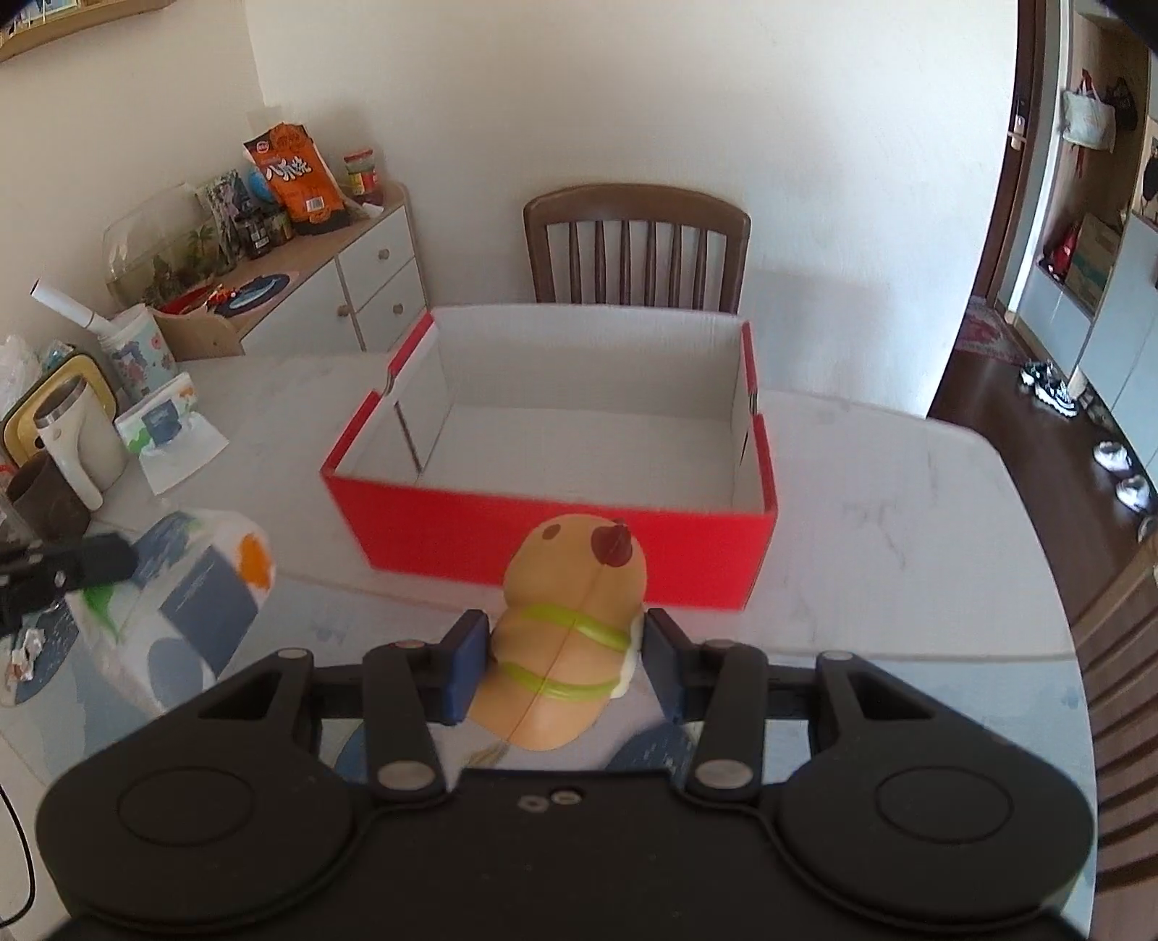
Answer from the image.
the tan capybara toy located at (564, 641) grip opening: 4 cm
